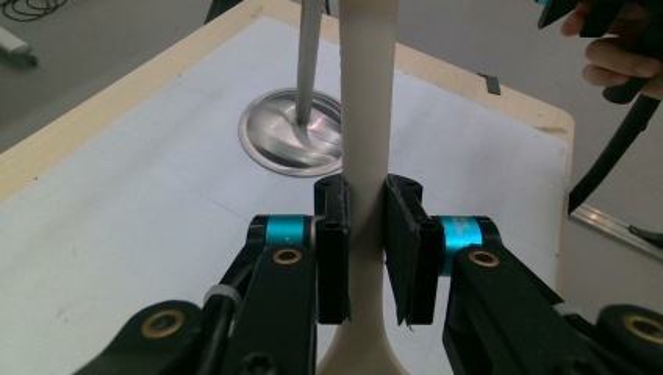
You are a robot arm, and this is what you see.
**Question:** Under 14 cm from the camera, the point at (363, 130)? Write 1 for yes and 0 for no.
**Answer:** 1

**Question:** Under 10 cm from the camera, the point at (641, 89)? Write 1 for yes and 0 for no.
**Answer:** 0

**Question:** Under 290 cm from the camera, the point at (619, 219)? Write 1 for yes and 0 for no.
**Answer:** 1

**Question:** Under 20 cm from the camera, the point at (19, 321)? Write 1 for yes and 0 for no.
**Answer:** 0

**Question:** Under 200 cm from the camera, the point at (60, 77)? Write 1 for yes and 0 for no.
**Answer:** 1

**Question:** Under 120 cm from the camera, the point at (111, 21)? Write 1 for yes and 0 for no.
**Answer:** 0

